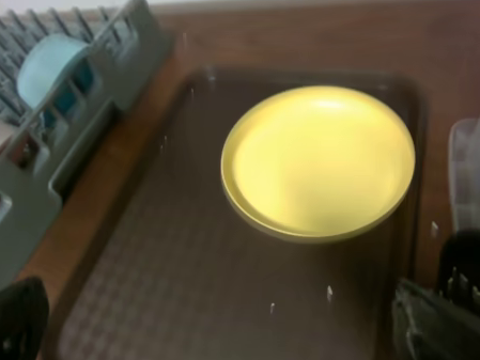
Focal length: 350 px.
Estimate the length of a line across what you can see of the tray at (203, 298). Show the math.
Physical size: about 30.6 cm
Edge pixels: (109, 219), (415, 228)
Size in the image = sqrt((415 - 109)^2 + (228 - 219)^2) = 306 px
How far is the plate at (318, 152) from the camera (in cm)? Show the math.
Physical size: about 18.3 cm
Edge pixels: (221, 164), (414, 164)
Size in the image = 414 - 221 = 193 px
Distance from the camera = focal length * physical size / size in the image = 350 * 18.3 / 193 = 33.2 cm
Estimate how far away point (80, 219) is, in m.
0.407
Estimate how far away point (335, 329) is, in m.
0.270
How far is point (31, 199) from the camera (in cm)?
39.1
